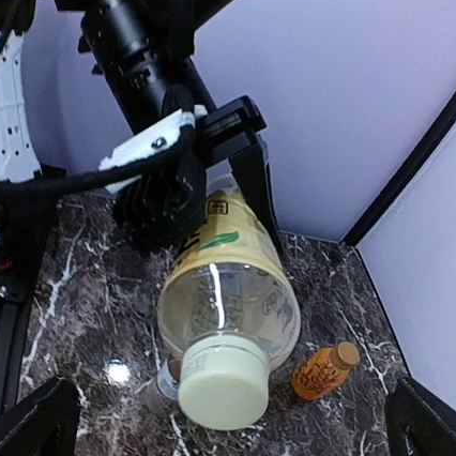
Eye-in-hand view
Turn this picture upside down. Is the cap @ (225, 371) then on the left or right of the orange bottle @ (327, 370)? right
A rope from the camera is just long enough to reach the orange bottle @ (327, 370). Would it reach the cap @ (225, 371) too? yes
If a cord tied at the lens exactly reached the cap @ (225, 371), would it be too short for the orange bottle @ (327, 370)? yes
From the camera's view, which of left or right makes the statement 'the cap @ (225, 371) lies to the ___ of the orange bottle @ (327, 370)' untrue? right
